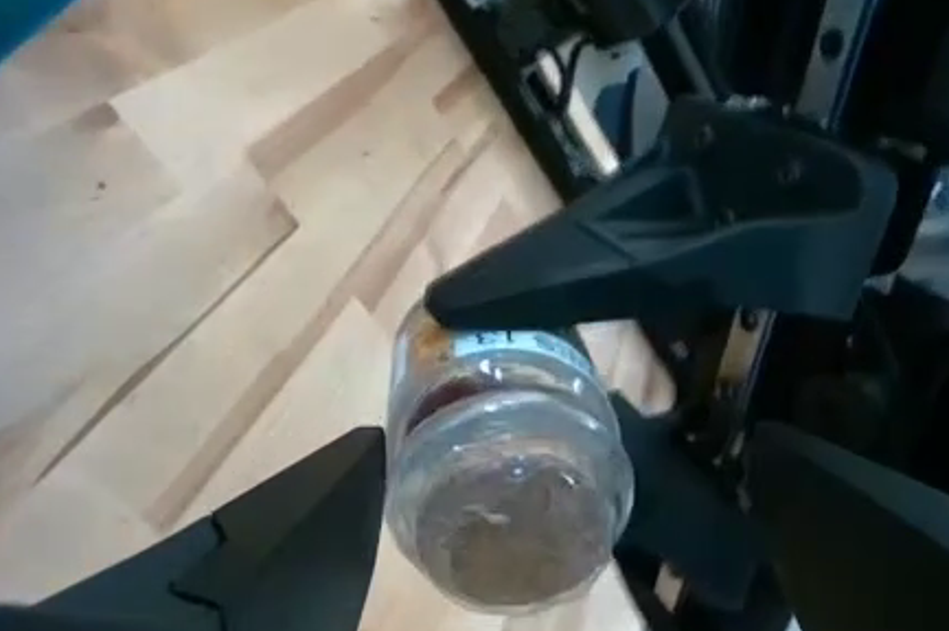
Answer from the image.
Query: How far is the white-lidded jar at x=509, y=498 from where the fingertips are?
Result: 1.2 centimetres
